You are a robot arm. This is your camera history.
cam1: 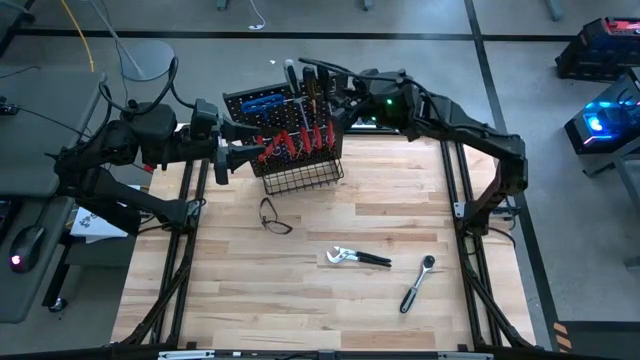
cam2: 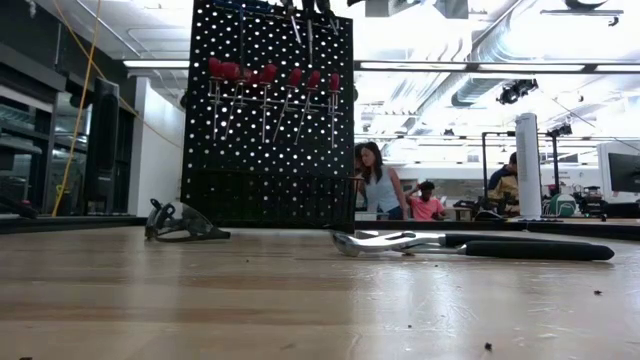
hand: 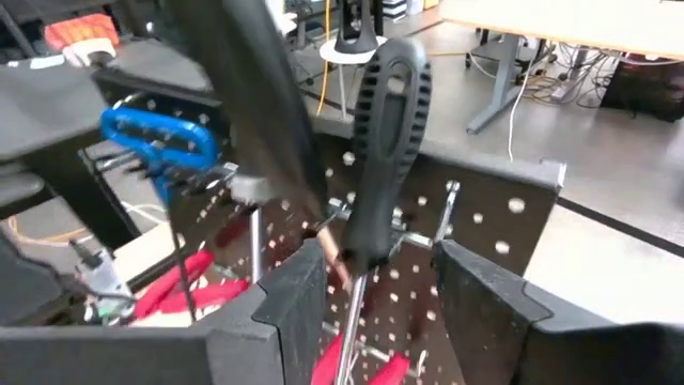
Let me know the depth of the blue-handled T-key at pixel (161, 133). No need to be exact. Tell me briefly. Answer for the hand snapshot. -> Somewhere near 0.2 metres.
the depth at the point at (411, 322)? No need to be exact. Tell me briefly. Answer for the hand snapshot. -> It's roughly 0.2 metres from the lens.
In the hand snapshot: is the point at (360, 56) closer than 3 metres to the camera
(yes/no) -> Yes.
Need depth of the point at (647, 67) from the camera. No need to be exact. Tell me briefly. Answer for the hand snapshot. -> Roughly 2.2 metres.
